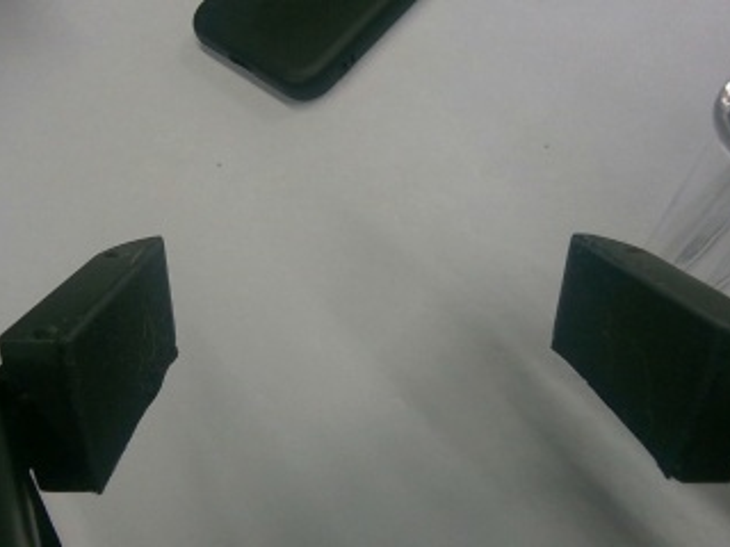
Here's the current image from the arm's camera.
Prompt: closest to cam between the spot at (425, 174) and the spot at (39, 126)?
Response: spot at (425, 174)

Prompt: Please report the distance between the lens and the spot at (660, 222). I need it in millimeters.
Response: 137

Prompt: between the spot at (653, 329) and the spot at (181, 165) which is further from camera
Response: spot at (181, 165)

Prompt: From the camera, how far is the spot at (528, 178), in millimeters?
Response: 150

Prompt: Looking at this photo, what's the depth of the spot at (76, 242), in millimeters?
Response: 183

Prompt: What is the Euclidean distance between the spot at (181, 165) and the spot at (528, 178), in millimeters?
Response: 124

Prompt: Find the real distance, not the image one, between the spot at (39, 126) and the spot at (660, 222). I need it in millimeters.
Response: 245

